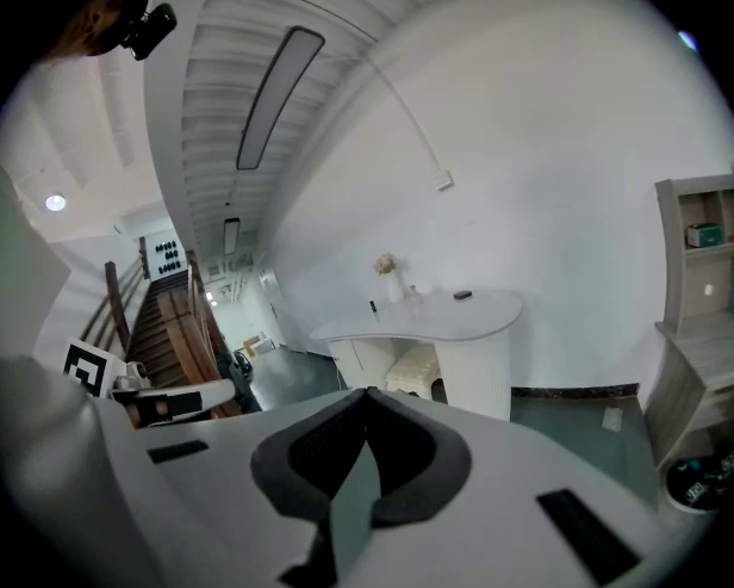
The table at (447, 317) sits 52.3 cm from the camera.
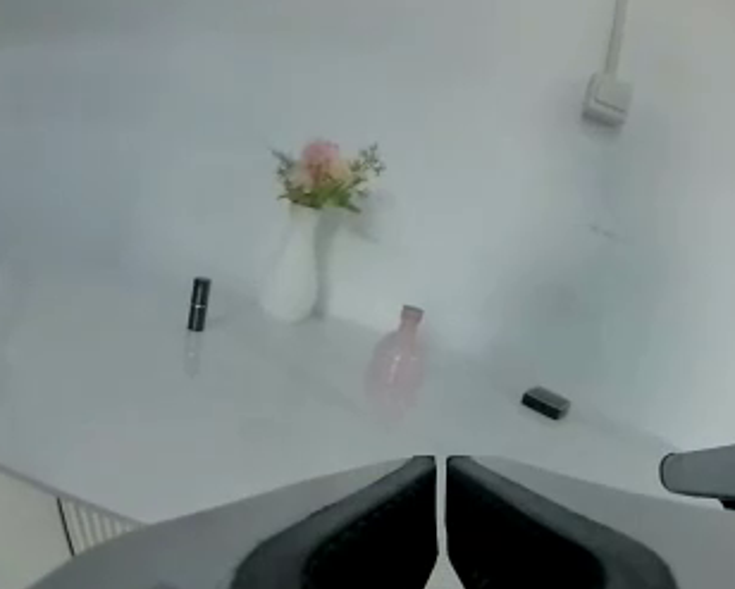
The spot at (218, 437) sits 25.6 cm from the camera.
